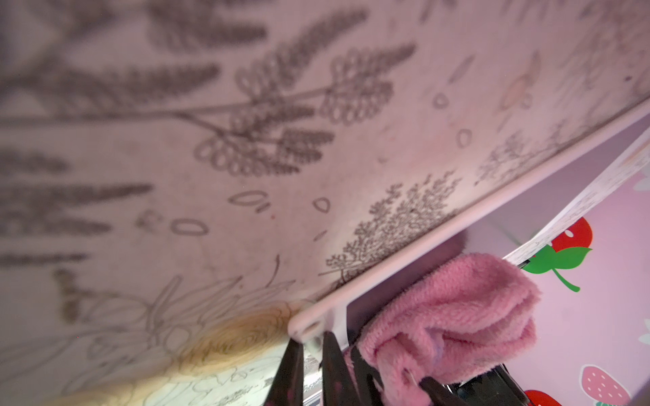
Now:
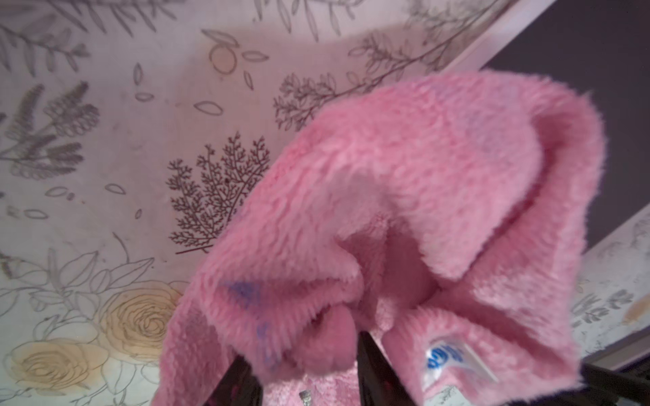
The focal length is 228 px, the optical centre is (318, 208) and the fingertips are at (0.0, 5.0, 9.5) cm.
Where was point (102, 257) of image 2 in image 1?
[242, 282]
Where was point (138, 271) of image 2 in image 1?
[270, 294]
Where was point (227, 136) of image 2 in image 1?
[447, 170]
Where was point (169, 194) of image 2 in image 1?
[362, 217]
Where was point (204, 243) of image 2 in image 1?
[347, 265]
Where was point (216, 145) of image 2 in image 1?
[433, 177]
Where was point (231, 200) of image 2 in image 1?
[397, 228]
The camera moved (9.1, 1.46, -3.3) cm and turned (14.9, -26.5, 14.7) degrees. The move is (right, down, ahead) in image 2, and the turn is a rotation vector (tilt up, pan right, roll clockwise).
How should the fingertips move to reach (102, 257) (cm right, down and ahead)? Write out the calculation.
Same point in image 1: (242, 282)
Lens distortion: small
With the camera's turn undone = (242, 282) rotated by (-14.9, 26.5, -14.7) degrees = (379, 358)
Disparity in x = 379 - 102 = 277 px
Pixels from centre = 379 - 318 = 61 px
Depth = (focal length * move right - pixels from centre * move ahead) / disparity = (228 * 9.1 - 61 * (-3.3)) / 277 = (2074.8 - (-201.3)) / 277 = 2276.1 / 277 = 8.2 cm
Right of the camera: about -7.8 cm
Down from the camera: about 1.6 cm
Offset = (right, down, depth) - fingertips = (-7.8, 1.6, 8.2) - (0.0, 5.0, 9.5) = (-7.8, -3.4, -1.3) cm
If I closed now, would that point be between the fingertips? no
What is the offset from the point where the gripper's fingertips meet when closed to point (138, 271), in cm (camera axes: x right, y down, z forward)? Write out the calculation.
Same point in image 1: (270, 294)
Lens distortion: small
With the camera's turn undone = (270, 294) rotated by (-14.9, 26.5, -14.7) degrees = (415, 373)
Disparity in x = 415 - 138 = 277 px
Pixels from centre = 415 - 318 = 97 px
Depth = (focal length * move right - pixels from centre * move ahead) / disparity = (228 * 9.1 - 97 * (-3.3)) / 277 = (2074.8 - (-320.1)) / 277 = 2394.9 / 277 = 8.6 cm
Right of the camera: about -6.8 cm
Down from the camera: about 2.2 cm
Offset = (right, down, depth) - fingertips = (-6.8, 2.2, 8.6) - (0.0, 5.0, 9.5) = (-6.8, -2.8, -0.9) cm
If I closed now, would that point be between the fingertips? no
